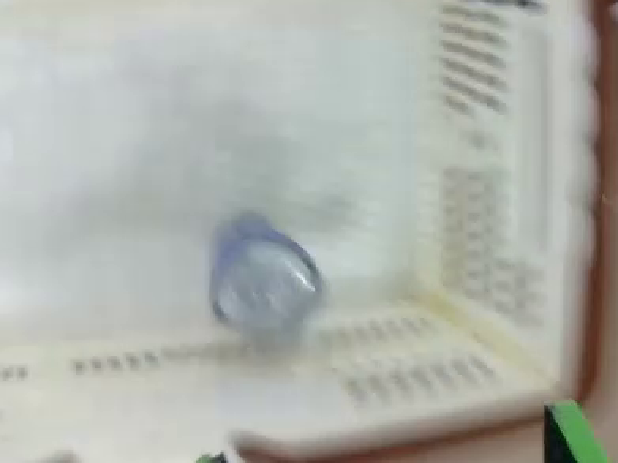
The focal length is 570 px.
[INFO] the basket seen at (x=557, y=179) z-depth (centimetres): 24.2
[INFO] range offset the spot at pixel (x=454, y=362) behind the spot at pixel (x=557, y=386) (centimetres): 4.4
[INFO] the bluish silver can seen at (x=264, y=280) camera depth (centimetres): 27.4
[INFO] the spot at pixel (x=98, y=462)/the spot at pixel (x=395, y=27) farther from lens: spot at pixel (x=395, y=27)
